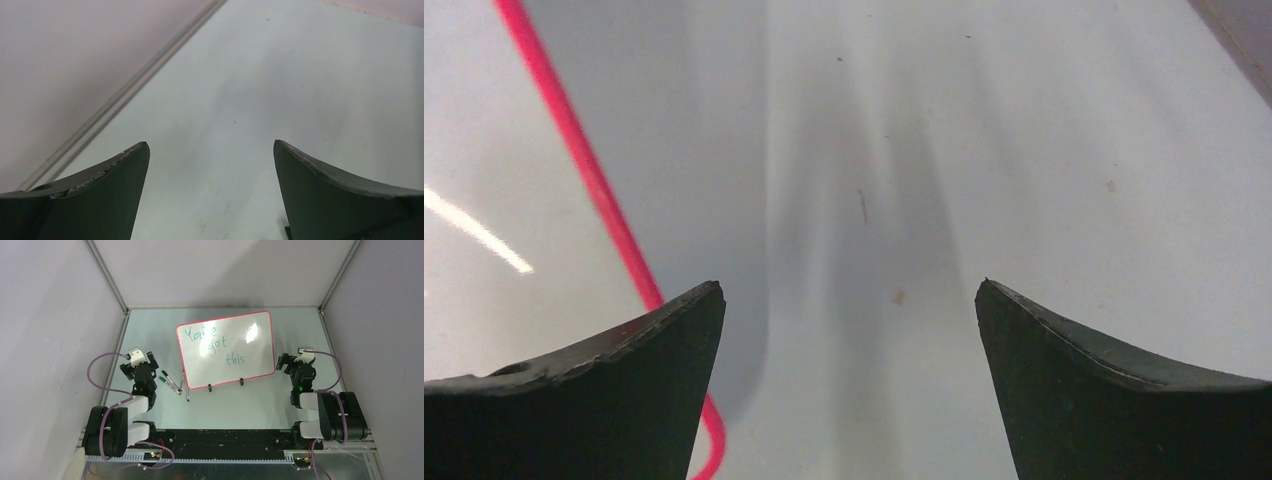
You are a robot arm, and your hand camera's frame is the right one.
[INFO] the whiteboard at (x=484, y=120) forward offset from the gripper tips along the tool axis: 20.0 centimeters
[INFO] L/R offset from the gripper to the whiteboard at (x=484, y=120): 28.5 centimeters left
